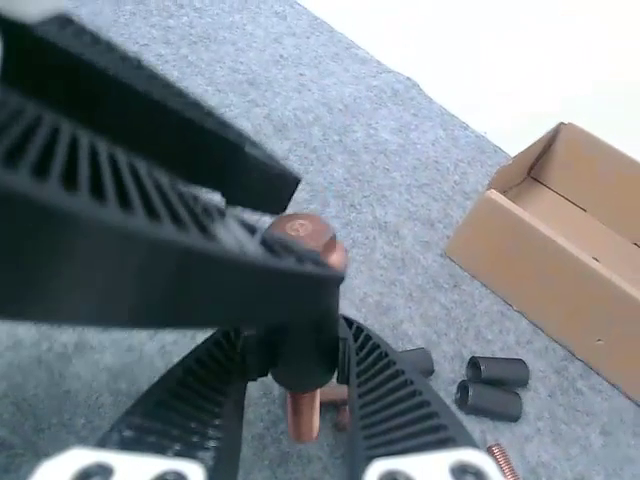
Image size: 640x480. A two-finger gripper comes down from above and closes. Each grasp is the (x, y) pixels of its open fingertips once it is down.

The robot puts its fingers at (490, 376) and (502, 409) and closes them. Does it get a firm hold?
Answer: No

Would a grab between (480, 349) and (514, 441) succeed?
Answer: Yes

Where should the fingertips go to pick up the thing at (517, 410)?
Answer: [[454, 348], [529, 437]]

